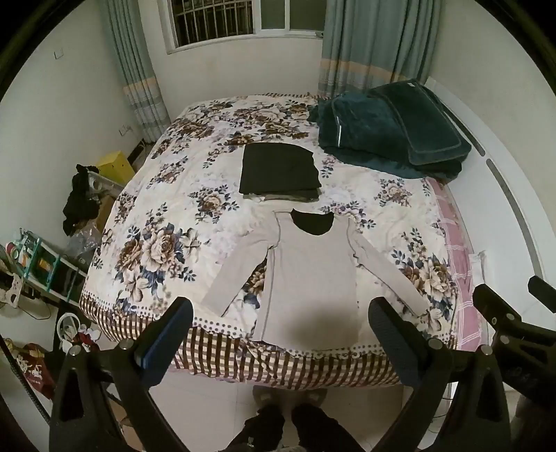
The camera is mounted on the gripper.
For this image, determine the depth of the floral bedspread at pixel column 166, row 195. I'd say 89 cm.
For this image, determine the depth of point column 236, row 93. I'd say 160 cm.
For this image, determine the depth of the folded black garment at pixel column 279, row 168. I'd say 81 cm.
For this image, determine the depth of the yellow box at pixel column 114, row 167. I'd say 132 cm.
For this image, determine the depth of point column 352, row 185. I'd say 93 cm.
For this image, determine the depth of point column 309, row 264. I'd say 73 cm.
